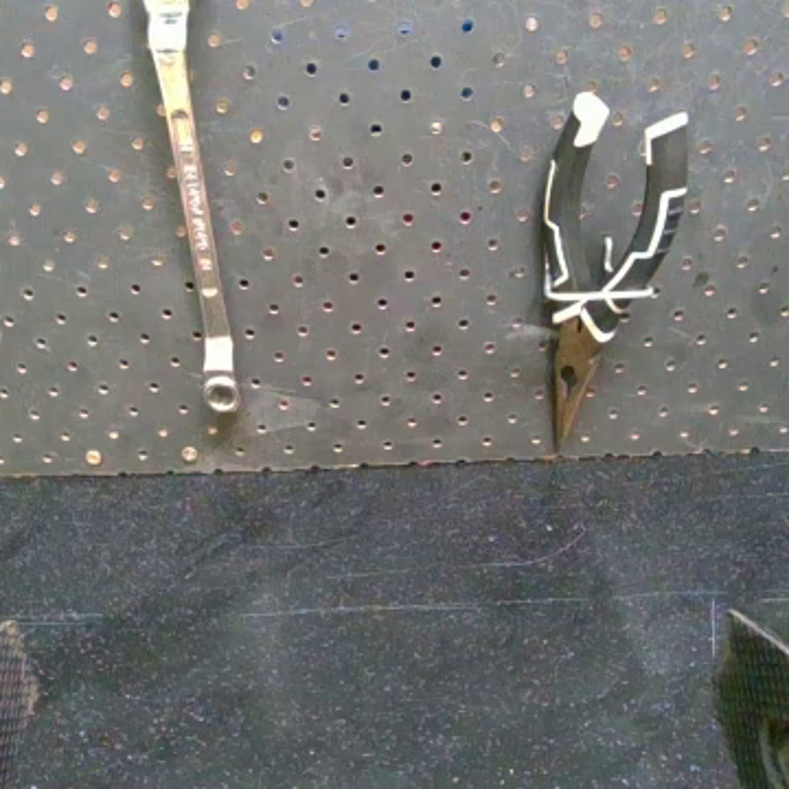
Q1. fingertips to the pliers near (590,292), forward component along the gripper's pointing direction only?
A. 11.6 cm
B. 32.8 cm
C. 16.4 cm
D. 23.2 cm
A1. D. 23.2 cm

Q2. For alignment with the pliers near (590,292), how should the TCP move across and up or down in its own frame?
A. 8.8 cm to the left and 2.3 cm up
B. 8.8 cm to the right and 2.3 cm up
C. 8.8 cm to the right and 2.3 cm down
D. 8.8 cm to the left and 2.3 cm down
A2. C. 8.8 cm to the right and 2.3 cm down

